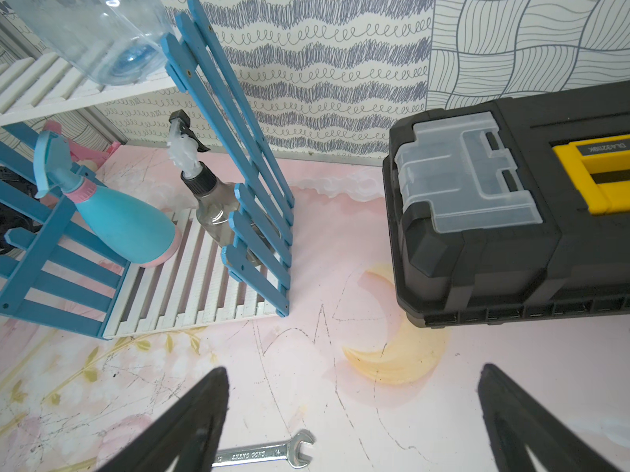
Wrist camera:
The gap between the jaw tips and the wrench seen at (263, 453) is about 30 cm.
The distance from the camera to the bottle seen at (132, 227) comes out to 39 cm.
Measured sideways from the fingers, the position of the bottle seen at (132, 227) is 32 cm left.
